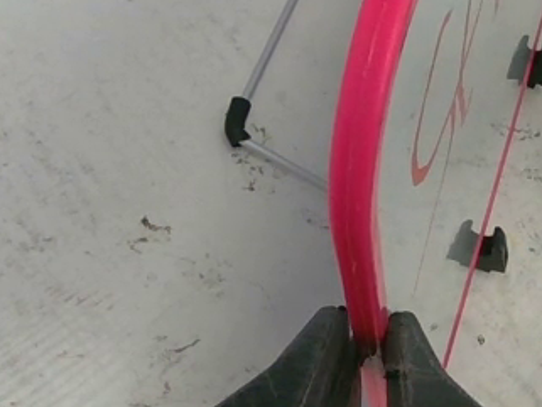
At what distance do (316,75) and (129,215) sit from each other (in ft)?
0.440

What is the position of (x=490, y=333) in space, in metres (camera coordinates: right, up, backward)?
(0.125, -0.074, -0.398)

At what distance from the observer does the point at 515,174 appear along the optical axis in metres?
0.441

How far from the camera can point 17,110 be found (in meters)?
0.361

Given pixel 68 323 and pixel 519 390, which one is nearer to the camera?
pixel 68 323

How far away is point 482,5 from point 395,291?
208 millimetres

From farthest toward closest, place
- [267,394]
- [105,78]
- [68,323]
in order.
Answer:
[105,78] → [68,323] → [267,394]

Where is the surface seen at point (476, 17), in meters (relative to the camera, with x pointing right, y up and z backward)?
(0.135, 0.121, -0.465)

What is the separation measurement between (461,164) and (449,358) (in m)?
0.118

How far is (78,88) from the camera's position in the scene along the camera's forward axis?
0.374 m

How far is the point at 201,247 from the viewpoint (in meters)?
0.365

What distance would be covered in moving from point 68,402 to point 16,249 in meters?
0.071

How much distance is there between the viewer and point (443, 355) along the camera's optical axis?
15.15 inches

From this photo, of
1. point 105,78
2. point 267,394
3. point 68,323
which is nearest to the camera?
point 267,394

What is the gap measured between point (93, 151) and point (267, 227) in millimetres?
90

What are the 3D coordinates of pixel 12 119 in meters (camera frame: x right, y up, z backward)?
(-0.115, 0.038, -0.359)

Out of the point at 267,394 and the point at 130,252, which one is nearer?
the point at 267,394

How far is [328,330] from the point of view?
12.5 cm

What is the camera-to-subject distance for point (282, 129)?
400 millimetres

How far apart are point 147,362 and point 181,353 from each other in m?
0.015

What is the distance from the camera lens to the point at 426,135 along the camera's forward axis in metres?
0.424

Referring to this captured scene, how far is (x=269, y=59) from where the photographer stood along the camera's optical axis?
0.411 metres
